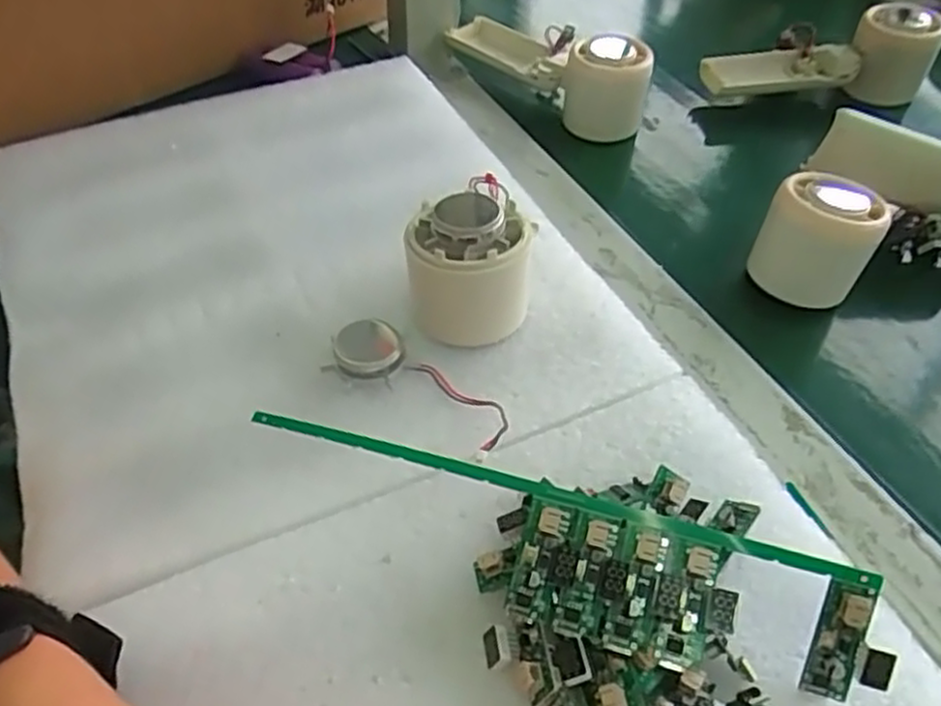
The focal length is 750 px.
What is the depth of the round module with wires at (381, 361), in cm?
31.8
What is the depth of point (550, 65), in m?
0.514
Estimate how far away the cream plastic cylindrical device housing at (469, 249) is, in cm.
33.3
